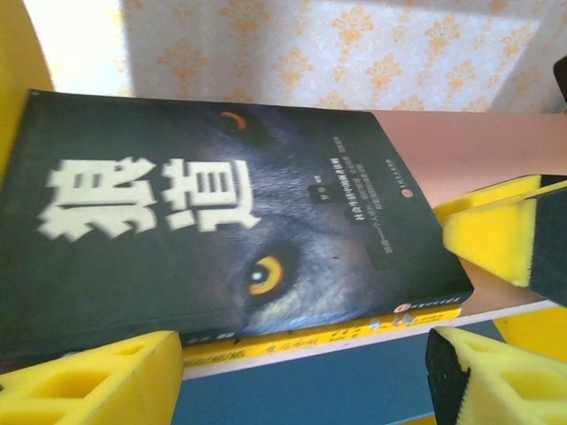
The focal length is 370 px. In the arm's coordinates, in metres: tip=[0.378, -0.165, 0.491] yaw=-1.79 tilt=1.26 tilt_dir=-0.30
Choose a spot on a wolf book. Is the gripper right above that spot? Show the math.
Wolf book: pixel (205, 220)
Spot straight below the gripper: (270, 412)
Offset right in the picture ≈ -0.037 m
Offset up in the picture ≈ 0.079 m
Picture right, in the arm's axes = (cos(yaw), sin(yaw)) = (cos(-1.79), sin(-1.79)) = (-0.217, -0.976)
Picture up, in the arm's axes = (-sin(yaw), cos(yaw)) = (0.976, -0.217)
Move = offset right × picture right + offset up × picture up = -0.037 × (-0.217, -0.976) + 0.079 × (0.976, -0.217) = (0.085, 0.019) m
New position = tip + move = (0.378, -0.165) + (0.085, 0.019) = (0.463, -0.146) m
Distance to move = √(0.085² + 0.019²) = 0.087 m
Lined up (within 0.02 m)? 0.087 ≥ 0.02, so no
